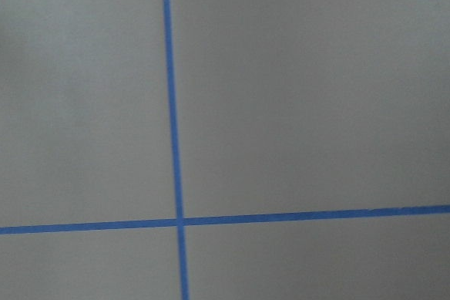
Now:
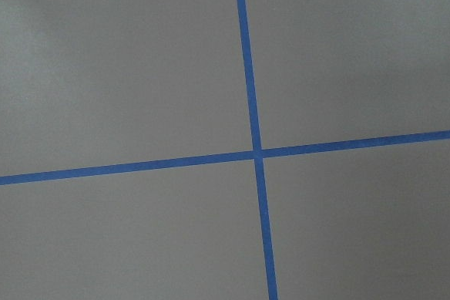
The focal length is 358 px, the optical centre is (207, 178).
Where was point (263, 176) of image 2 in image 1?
[183, 242]
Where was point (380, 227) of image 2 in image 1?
[284, 296]
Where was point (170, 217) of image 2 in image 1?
[104, 272]
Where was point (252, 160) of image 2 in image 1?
[175, 227]
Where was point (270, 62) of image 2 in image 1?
[195, 141]
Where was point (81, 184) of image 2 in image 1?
[36, 239]
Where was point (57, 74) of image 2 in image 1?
[24, 145]
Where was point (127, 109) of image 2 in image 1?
[76, 177]
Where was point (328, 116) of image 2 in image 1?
[243, 191]
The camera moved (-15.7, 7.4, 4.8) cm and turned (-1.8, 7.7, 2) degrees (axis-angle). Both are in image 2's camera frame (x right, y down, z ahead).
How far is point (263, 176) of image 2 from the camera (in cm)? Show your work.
Same point in image 1: (183, 242)
Lens distortion: small
Corrected for the turn = (183, 242) rotated by (1.8, -7.7, -2) degrees = (136, 233)
Disparity in x = 136 - 263 = -127 px
Pixels from centre = 136 - 207 = -71 px
Depth = (focal length * move right - pixels from centre * move ahead) / disparity = (358 * (-15.7) - (-71) * 4.8) / (-127) = (-5620.6 - (-340.8)) / (-127) = -5279.8 / (-127) = 41.6 cm
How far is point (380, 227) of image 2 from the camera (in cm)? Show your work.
Same point in image 1: (284, 296)
Lens distortion: small
Corrected for the turn = (284, 296) rotated by (1.8, -7.7, -2) degrees = (238, 280)
Disparity in x = 238 - 380 = -142 px
Pixels from centre = 238 - 207 = 31 px
Depth = (focal length * move right - pixels from centre * move ahead) / disparity = (358 * (-15.7) - 31 * 4.8) / (-142) = (-5620.6 - 148.8) / (-142) = -5769.4 / (-142) = 40.6 cm
